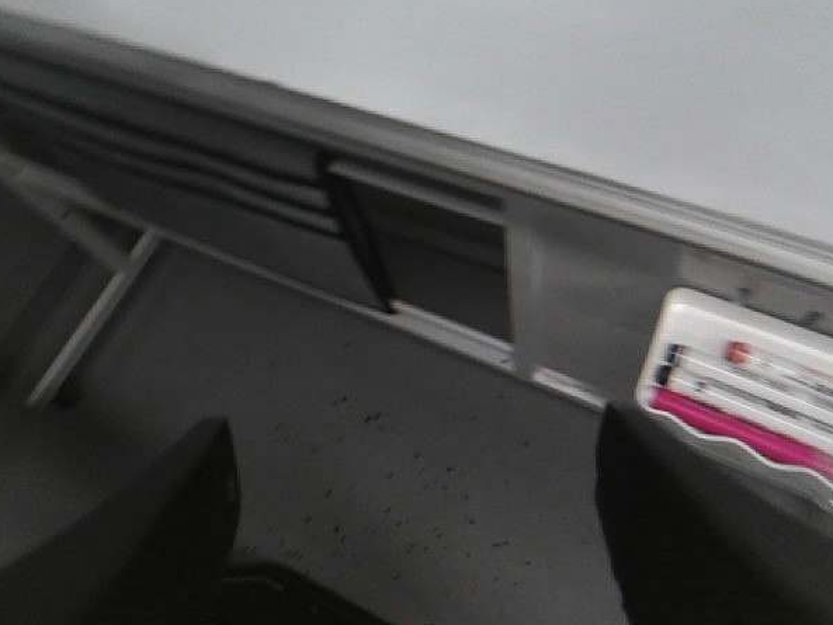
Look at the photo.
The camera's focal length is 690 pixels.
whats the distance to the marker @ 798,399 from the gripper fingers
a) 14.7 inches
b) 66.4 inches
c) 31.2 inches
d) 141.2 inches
a
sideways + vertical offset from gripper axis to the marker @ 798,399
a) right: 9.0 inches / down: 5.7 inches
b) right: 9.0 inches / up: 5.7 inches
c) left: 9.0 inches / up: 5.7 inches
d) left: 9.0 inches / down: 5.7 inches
a
